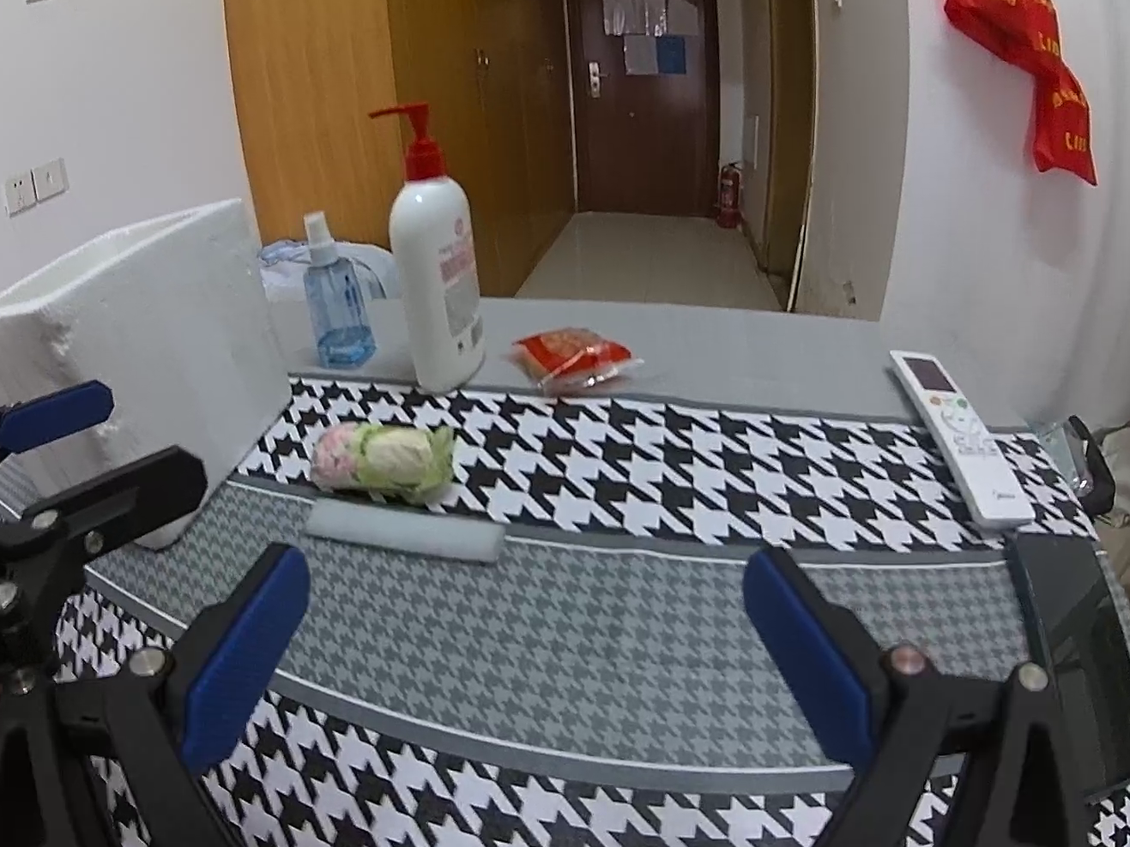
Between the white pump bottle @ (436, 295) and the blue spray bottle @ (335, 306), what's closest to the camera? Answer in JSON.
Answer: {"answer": "white pump bottle"}
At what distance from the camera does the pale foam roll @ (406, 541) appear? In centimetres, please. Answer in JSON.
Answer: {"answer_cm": 24.8}
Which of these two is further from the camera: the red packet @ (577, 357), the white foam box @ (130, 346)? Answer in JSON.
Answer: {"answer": "red packet"}
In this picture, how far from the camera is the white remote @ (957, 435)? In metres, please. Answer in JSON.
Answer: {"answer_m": 0.250}
